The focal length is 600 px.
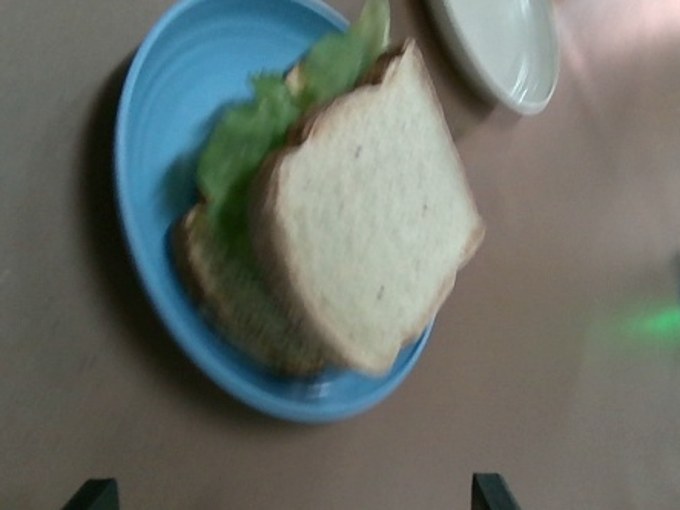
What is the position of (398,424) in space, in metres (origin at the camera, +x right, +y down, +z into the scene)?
(0.033, 0.096, 0.336)

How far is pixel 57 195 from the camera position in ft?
0.721

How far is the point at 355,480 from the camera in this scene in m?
0.305

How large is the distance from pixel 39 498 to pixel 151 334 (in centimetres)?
7.0

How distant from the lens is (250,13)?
0.281m

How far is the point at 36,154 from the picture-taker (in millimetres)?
217

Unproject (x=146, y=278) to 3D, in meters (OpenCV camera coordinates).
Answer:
(-0.070, 0.009, 0.215)

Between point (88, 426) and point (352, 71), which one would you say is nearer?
point (88, 426)

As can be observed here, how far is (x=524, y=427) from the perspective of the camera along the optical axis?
1.442 feet

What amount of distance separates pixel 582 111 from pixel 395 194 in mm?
474

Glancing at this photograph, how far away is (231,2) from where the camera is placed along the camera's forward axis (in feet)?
0.879

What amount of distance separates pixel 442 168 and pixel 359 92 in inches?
2.42

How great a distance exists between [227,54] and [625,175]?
606mm

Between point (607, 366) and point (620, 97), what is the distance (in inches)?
15.24

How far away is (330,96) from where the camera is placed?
0.936ft

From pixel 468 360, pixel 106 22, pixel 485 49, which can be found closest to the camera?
pixel 106 22

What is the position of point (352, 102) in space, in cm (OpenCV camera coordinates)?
(0.5, -6.6, 25.8)

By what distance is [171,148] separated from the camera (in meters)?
0.254

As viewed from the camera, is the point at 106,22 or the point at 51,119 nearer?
the point at 51,119

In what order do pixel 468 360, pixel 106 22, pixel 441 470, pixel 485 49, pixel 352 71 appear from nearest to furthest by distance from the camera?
pixel 106 22 < pixel 352 71 < pixel 441 470 < pixel 468 360 < pixel 485 49

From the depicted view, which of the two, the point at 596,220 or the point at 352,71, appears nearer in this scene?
the point at 352,71

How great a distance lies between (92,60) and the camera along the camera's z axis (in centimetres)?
23.9

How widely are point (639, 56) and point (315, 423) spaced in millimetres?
841
